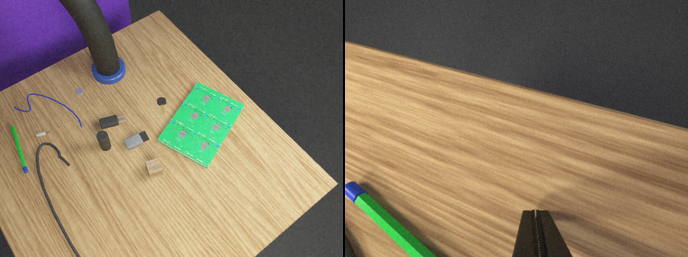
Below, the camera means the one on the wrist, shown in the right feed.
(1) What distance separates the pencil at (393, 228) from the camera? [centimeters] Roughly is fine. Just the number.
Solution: 14
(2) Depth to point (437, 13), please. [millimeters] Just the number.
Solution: 1243
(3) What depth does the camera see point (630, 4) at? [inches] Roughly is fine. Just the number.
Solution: 38
